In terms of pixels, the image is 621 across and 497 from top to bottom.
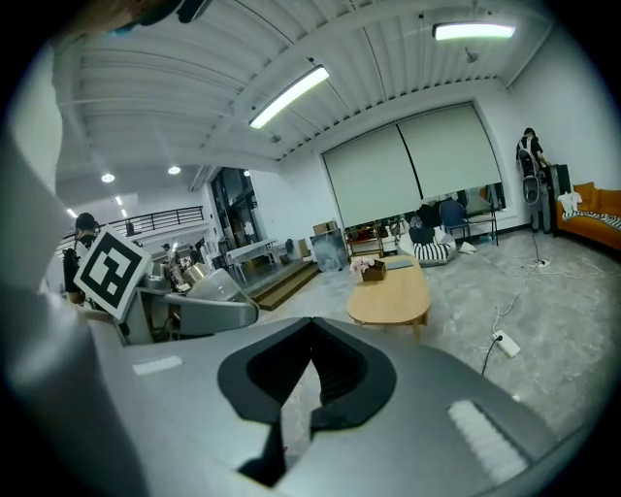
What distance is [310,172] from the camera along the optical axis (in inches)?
118.07

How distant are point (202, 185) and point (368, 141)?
24.878 ft

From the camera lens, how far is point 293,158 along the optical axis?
3023 mm

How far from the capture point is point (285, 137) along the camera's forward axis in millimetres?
2379

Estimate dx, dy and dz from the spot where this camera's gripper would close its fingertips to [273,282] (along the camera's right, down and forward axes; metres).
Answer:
(-0.692, 0.586, 2.377)

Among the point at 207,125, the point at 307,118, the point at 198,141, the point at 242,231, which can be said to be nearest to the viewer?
the point at 207,125

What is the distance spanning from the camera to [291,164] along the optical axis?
10.343 ft

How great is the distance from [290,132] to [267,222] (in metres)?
2.424

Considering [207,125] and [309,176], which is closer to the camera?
[207,125]

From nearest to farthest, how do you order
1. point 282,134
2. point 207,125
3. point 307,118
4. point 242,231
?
point 207,125, point 307,118, point 282,134, point 242,231

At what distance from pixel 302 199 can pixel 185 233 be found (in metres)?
6.408

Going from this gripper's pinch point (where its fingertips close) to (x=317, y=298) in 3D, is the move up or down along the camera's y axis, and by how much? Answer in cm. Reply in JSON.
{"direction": "down", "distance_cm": 64.4}

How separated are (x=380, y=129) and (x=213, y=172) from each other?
6.476 m

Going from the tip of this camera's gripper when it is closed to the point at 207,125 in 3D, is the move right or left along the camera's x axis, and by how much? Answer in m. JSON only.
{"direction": "left", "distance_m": 1.444}

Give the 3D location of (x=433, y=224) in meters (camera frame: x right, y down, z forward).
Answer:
(2.038, -0.371, 2.068)

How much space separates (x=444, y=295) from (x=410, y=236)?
130.4cm

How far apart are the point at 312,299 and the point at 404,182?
252.2 cm

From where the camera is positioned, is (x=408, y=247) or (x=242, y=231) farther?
(x=242, y=231)

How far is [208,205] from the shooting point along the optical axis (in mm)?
5993

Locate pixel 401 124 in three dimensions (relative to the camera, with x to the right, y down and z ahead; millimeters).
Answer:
(1583, -2190, 1941)

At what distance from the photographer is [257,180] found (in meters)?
3.822

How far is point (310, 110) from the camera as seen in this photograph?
70.74 inches

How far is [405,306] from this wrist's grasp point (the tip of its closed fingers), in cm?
75.5

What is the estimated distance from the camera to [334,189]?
9.888ft

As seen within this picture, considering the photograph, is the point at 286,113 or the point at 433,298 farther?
the point at 286,113

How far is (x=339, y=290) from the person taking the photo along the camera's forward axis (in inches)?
76.23

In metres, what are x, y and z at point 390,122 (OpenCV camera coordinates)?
(1.414, -2.262, 2.017)
